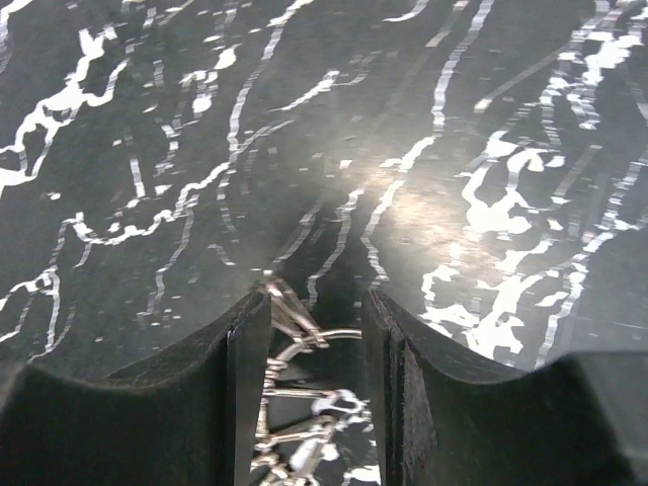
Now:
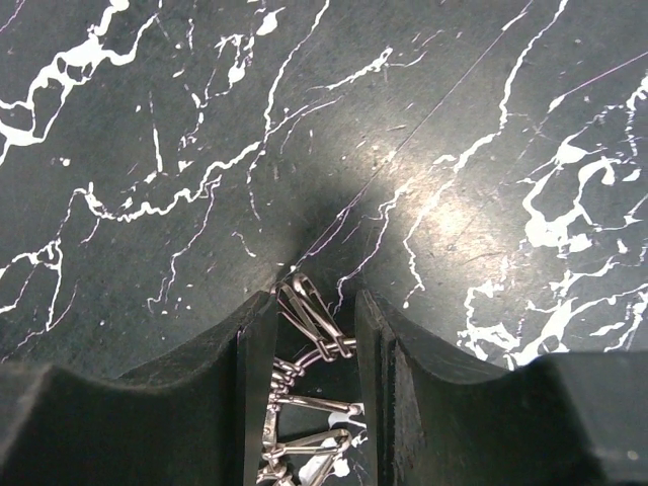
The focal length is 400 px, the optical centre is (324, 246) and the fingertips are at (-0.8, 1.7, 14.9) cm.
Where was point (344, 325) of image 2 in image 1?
[318, 319]
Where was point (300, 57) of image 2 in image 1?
[258, 85]
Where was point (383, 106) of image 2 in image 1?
[333, 121]
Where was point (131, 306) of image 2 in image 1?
[123, 321]
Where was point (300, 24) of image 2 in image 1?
[255, 57]
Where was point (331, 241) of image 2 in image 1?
[300, 244]
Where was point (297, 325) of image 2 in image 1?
[274, 322]
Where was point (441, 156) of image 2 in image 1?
[389, 160]
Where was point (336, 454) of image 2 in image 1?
[323, 439]
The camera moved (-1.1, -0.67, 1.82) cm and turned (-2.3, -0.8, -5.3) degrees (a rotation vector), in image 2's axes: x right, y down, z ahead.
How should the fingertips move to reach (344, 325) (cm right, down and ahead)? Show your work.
Match in image 1: (318, 319)
Lens distortion: small
Corrected for the turn = (318, 319) rotated by (2.3, 0.8, 5.3) degrees = (318, 302)
Shift in x = 318 - 344 = -26 px
Pixels from centre = 318 - 324 = -6 px
Depth = (focal length * move right - pixels from centre * move ahead) / shift = (400 * (-1.1) - (-6) * 1.82) / (-26) = (-440 - (-10.92)) / (-26) = -429.08 / (-26) = 16.5 cm
Right of the camera = (x - centre x) * depth / focal length = (344 - 324) * 16.5 / 400 = 0.8 cm
Down from the camera = (y - centre y) * depth / focal length = (325 - 246) * 16.5 / 400 = 3.3 cm
Offset = (right, down, depth) - fingertips = (0.8, 3.3, 16.5) - (-0.8, 1.7, 14.9) = (1.6, 1.6, 1.6) cm
Between the fingers? no
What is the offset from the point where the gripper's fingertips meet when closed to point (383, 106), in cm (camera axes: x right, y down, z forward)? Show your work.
Match in image 1: (333, 121)
Lens distortion: small
Corrected for the turn = (333, 121) rotated by (2.3, 0.8, 5.3) degrees = (351, 105)
Shift in x = 351 - 383 = -32 px
Pixels from centre = 351 - 324 = 27 px
Depth = (focal length * move right - pixels from centre * move ahead) / shift = (400 * (-1.1) - 27 * 1.82) / (-32) = (-440 - 49.14) / (-32) = -489.14 / (-32) = 15.3 cm
Right of the camera = (x - centre x) * depth / focal length = (383 - 324) * 15.3 / 400 = 2.3 cm
Down from the camera = (y - centre y) * depth / focal length = (106 - 246) * 15.3 / 400 = -5.4 cm
Offset = (right, down, depth) - fingertips = (2.3, -5.4, 15.3) - (-0.8, 1.7, 14.9) = (3.1, -7.1, 0.4) cm
Between the fingers? no
